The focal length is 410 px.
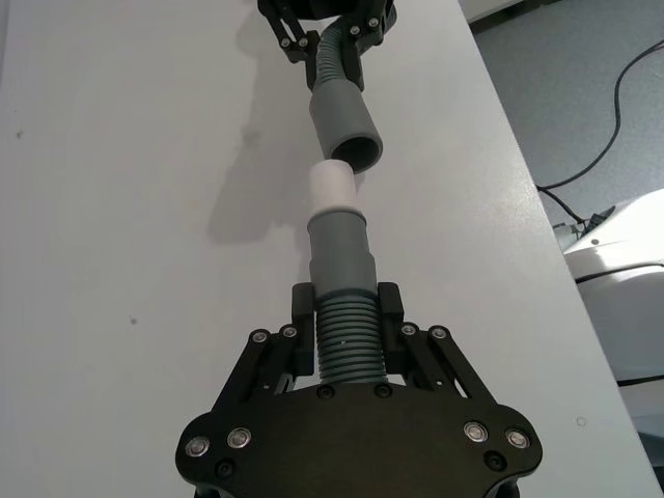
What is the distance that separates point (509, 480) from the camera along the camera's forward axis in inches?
3.93

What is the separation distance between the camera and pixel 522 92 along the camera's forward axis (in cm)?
108.0

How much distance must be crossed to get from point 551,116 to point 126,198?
1059 mm

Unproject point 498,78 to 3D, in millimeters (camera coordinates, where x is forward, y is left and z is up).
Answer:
(1109, -458, 471)

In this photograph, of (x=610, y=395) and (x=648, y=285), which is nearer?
(x=610, y=395)

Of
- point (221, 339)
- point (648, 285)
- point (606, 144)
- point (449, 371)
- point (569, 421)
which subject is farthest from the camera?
point (606, 144)

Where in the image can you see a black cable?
(618, 116)

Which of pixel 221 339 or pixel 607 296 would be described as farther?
pixel 607 296

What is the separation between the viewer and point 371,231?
0.962 feet

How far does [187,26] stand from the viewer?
0.394 meters

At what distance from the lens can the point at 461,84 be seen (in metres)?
0.314

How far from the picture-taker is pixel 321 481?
95 millimetres

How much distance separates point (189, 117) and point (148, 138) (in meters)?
0.042

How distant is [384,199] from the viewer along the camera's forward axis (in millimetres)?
298

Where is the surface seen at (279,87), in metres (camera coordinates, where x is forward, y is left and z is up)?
(0.349, 0.044, 0.140)

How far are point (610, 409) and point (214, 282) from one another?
0.271m

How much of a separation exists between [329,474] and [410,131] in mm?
265

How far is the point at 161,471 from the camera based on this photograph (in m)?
0.268
